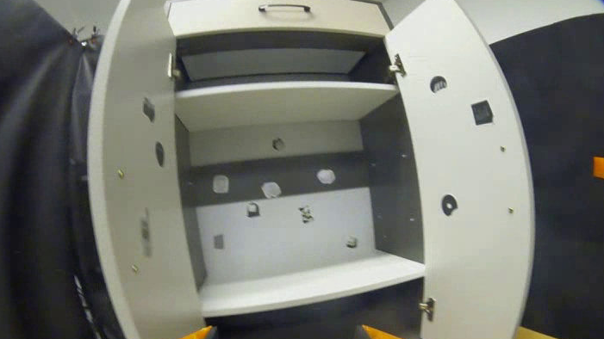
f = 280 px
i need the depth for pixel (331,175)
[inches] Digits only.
29.7
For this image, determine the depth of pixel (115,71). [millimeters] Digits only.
202
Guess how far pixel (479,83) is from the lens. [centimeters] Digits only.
34.4
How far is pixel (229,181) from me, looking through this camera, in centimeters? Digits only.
68.8
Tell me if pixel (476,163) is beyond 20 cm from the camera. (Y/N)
Y.
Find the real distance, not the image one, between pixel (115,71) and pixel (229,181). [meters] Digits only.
0.508
